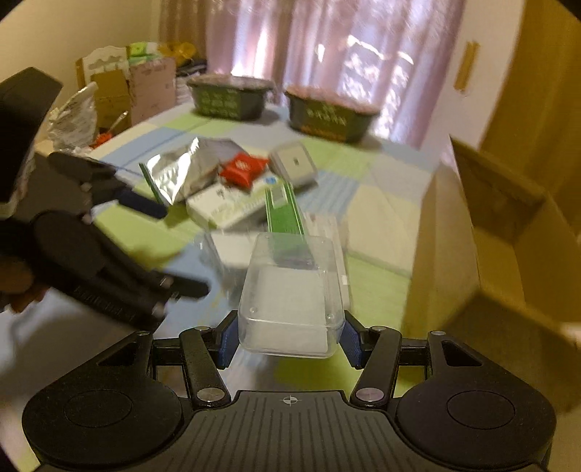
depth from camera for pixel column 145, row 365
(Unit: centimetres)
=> 6.5 cm.
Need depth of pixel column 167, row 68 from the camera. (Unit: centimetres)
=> 103.0 cm.
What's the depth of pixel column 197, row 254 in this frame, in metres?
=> 0.275 m.
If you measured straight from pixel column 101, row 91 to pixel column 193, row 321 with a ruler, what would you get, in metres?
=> 1.235 m.
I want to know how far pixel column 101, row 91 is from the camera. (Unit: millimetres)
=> 825 mm.
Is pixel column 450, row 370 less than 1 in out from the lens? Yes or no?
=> No.
